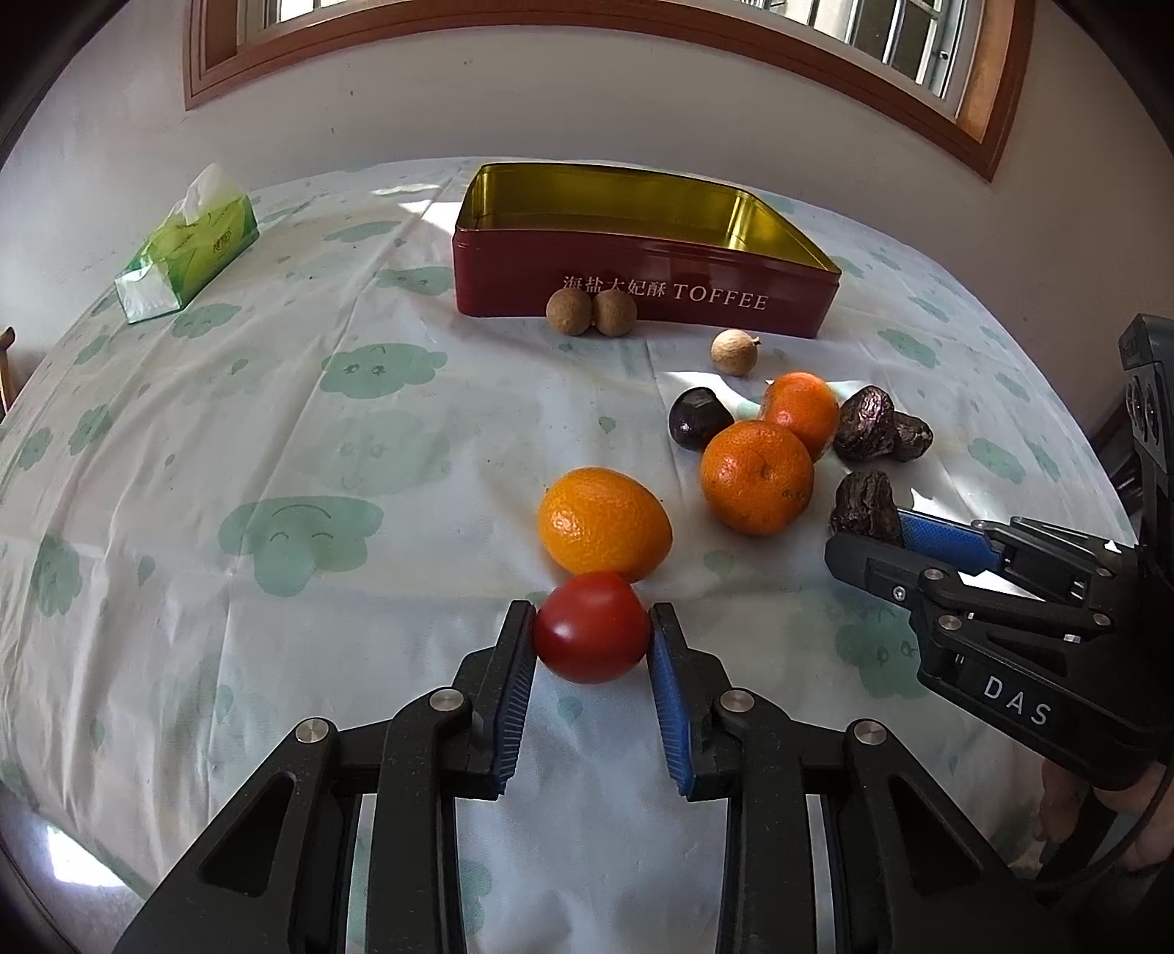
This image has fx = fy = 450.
Input: Estimate the red tomato's real width, not how big it looks in the image. [centimeters] Reply in plain English.
Output: Best guess: 2.9cm.
Input: which of the small orange seen at (x=596, y=518) and the dark purple round fruit seen at (x=698, y=415) does the camera see from farther away
Reply in plain English.
Output: I'd go with the dark purple round fruit.
